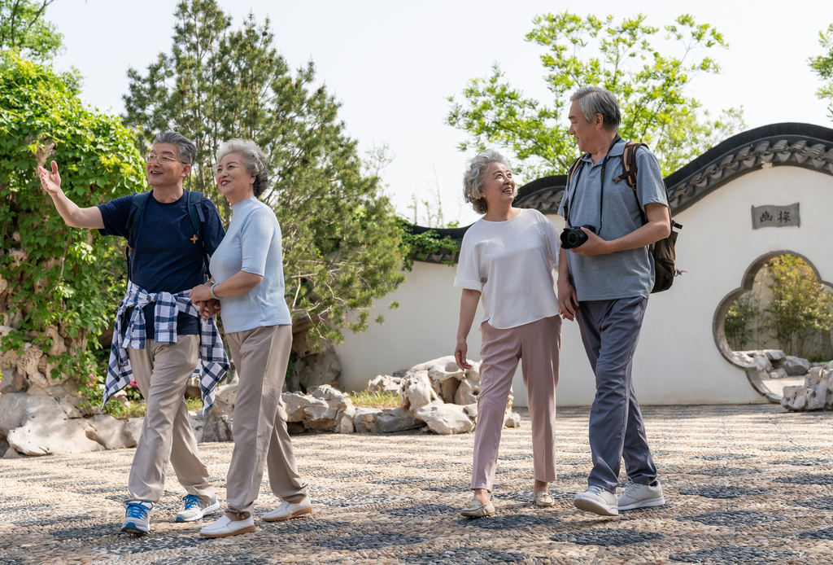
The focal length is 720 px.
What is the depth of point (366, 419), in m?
6.90
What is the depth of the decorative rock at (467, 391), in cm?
707.8
